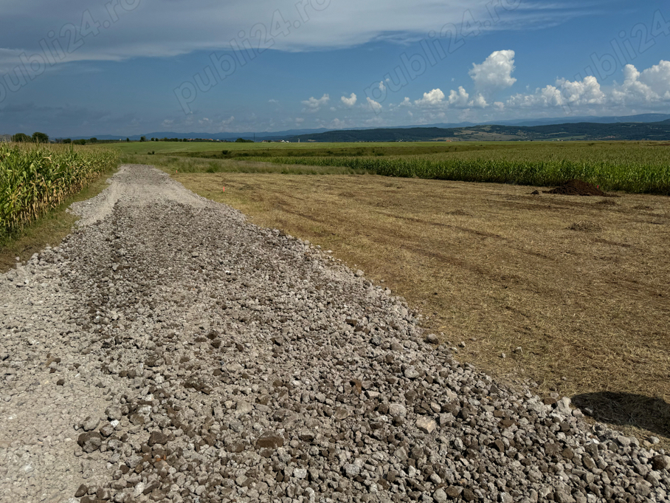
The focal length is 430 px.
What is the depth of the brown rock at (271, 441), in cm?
427.7
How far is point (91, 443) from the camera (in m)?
4.23
